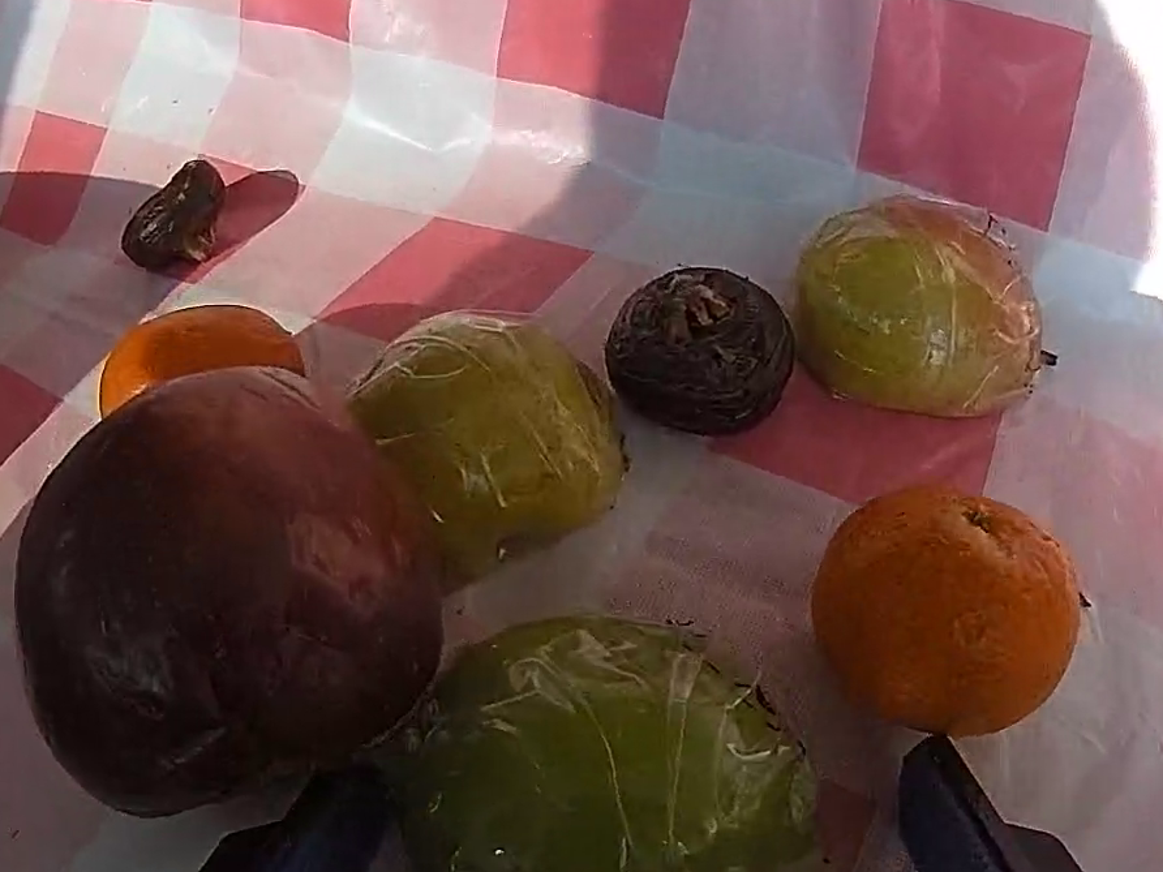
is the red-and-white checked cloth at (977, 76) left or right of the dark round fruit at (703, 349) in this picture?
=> Right
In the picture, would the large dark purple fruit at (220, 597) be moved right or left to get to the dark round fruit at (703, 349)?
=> Right
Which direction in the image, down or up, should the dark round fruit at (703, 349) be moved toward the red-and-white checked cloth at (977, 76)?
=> Up
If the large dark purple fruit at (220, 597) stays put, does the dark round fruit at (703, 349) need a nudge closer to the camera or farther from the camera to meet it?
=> Closer
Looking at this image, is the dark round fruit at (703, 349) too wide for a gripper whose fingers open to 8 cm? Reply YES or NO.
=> NO
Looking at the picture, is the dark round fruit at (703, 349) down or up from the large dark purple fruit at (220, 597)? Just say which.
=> Up
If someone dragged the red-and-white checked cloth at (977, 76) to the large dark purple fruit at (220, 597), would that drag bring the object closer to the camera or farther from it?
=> Closer
